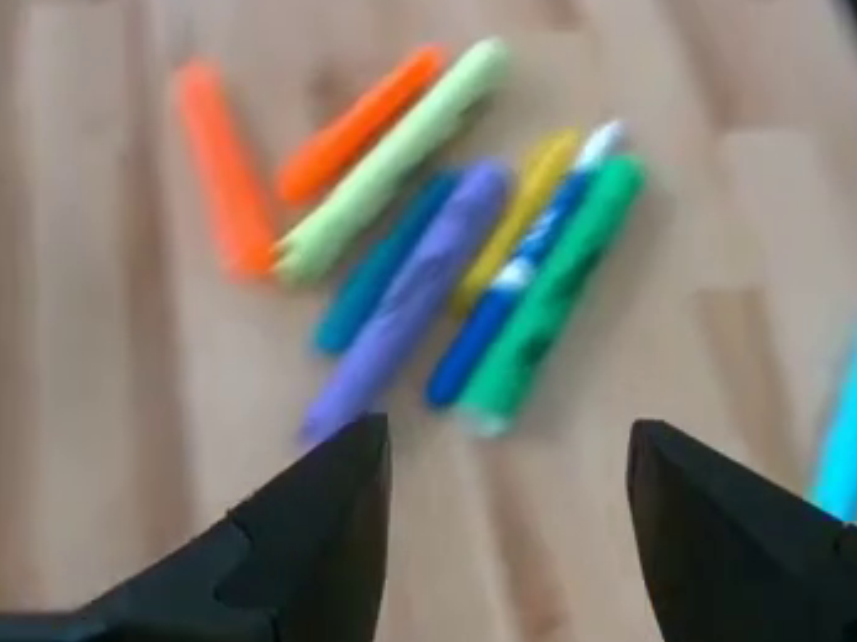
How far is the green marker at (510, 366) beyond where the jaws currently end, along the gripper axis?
about 14.5 cm
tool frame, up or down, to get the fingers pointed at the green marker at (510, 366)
down
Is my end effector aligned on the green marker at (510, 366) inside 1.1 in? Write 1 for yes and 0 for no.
0
